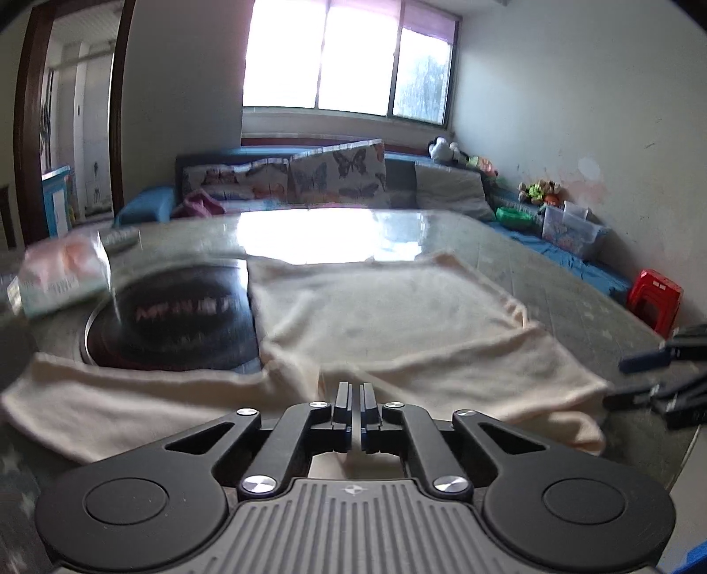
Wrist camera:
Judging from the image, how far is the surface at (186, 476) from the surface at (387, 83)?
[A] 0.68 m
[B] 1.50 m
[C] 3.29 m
C
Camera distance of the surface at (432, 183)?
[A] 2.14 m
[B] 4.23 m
A
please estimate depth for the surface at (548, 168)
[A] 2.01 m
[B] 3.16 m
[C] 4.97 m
A
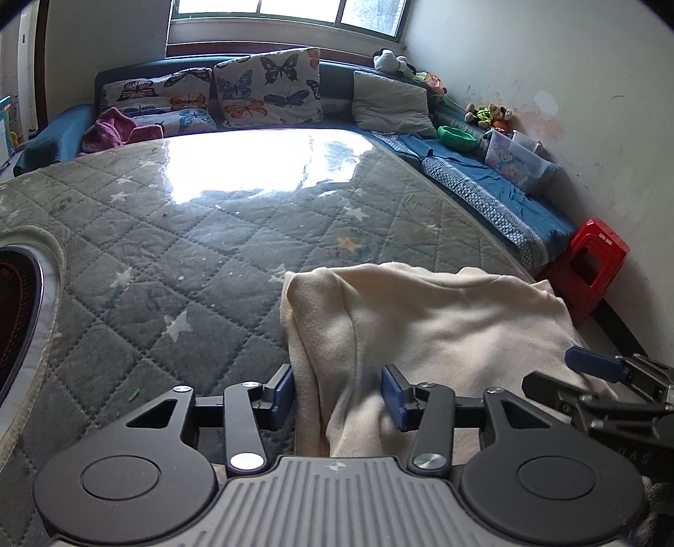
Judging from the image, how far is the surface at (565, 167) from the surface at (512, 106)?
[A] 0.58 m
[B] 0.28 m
A
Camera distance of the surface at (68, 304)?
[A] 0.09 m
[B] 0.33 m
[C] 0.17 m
C
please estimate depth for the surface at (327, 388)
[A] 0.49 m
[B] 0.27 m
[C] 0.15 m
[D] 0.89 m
C
